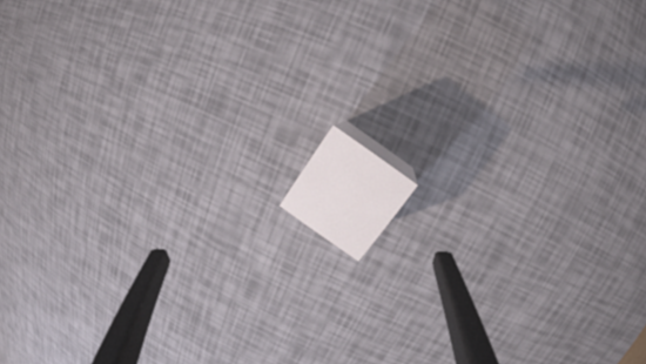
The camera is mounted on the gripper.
<question>Which object has the greater depth, the spot at pixel (x=46, y=302) or the block at (x=350, y=189)?</question>
<answer>The spot at pixel (x=46, y=302).</answer>
<question>what is distance of the spot at pixel (x=229, y=32) to the camera</question>
<answer>24.5 cm.</answer>
<question>Give me the range from the camera to the spot at pixel (x=609, y=307).</question>
<answer>23.1 cm.</answer>
<question>the spot at pixel (x=384, y=301) vs the spot at pixel (x=493, y=115), which is further away</question>
<answer>The spot at pixel (x=384, y=301).</answer>
<question>what is distance between the spot at pixel (x=254, y=205) and the block at (x=350, y=189)</question>
<answer>9.8 cm.</answer>
<question>Quick sanity check: the spot at pixel (x=254, y=205) more than 60 cm out from the camera?</question>
<answer>No.</answer>
<question>Need depth of the spot at pixel (x=286, y=40) from the camera.</question>
<answer>23.9 cm.</answer>
